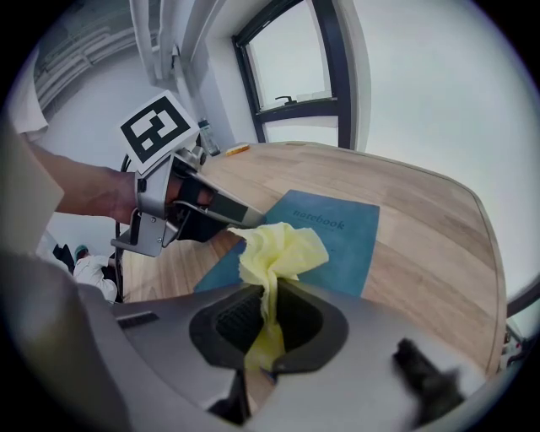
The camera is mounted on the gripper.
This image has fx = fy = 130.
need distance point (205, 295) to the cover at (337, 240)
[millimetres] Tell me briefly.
Roughly 132 millimeters.

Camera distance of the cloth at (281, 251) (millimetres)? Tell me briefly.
Roughly 104 millimeters from the viewpoint.

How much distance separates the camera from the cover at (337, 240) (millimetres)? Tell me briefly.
Its depth is about 131 millimeters.

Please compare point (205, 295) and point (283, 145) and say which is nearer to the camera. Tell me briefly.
Point (205, 295), it seems.

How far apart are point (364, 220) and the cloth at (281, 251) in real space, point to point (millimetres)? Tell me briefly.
111 millimeters or so.

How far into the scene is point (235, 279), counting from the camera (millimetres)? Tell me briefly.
It's 137 millimeters away.

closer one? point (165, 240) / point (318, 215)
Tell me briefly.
Point (165, 240).

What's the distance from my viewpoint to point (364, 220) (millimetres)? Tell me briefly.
Point (364, 220) sits about 136 millimeters away.

